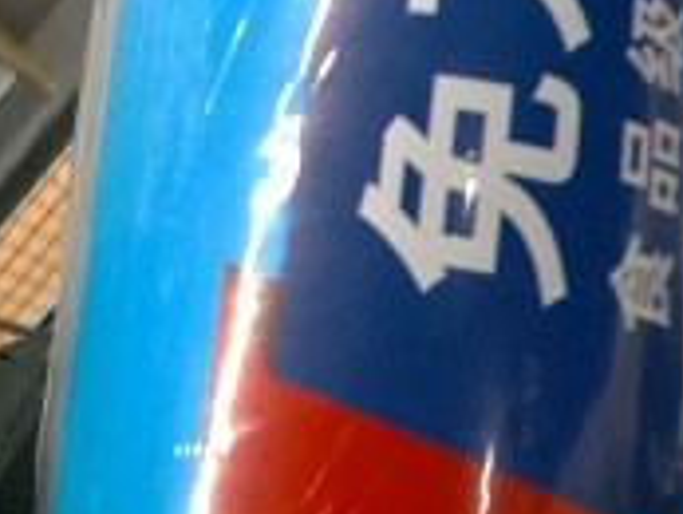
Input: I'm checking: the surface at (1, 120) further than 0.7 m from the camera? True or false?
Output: True.
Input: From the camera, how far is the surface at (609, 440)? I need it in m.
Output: 0.063 m.
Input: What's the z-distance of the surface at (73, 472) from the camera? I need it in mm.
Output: 64 mm.
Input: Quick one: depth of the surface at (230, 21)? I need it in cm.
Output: 6.5 cm.
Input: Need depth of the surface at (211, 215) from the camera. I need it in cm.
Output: 6.3 cm.
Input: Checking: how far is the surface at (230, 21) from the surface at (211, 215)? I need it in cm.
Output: 1.5 cm.
